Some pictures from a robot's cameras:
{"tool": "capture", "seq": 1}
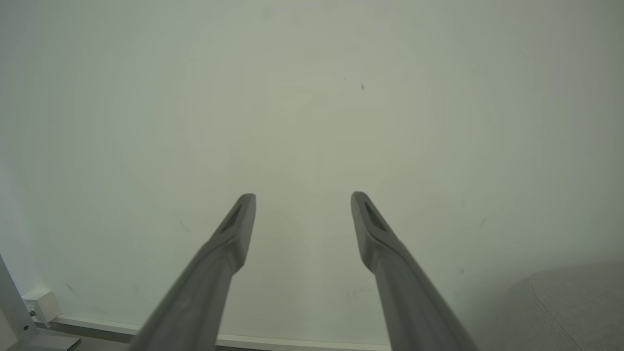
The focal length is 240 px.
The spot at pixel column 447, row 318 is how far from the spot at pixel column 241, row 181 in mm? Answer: 418 millimetres
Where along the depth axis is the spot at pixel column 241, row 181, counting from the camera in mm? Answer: 440 millimetres
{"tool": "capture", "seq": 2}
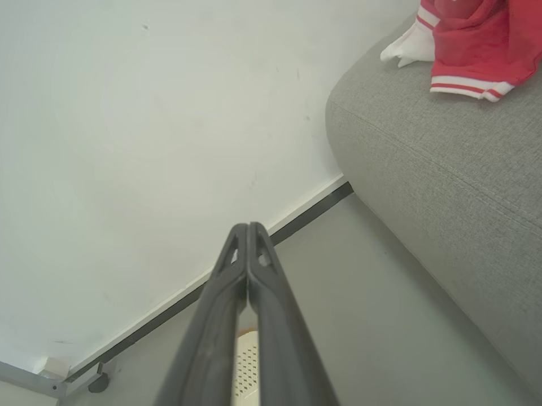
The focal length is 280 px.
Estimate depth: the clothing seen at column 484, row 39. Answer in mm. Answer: 239 millimetres
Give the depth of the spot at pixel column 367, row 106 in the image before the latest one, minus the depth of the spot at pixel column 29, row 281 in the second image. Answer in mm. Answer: -300 millimetres
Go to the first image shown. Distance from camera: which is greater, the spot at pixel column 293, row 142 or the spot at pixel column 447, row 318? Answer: the spot at pixel column 293, row 142
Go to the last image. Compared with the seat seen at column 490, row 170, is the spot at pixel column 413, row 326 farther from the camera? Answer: yes
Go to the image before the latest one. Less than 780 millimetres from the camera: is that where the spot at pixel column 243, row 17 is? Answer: yes
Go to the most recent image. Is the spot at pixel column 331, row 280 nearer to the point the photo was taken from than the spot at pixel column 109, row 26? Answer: no
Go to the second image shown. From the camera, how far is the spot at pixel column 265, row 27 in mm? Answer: 521 millimetres
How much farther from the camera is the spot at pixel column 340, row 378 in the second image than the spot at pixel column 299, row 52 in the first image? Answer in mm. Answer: 103 millimetres
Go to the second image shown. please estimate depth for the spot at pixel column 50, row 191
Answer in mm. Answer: 573 millimetres
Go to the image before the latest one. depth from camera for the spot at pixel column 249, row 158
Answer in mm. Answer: 425 millimetres
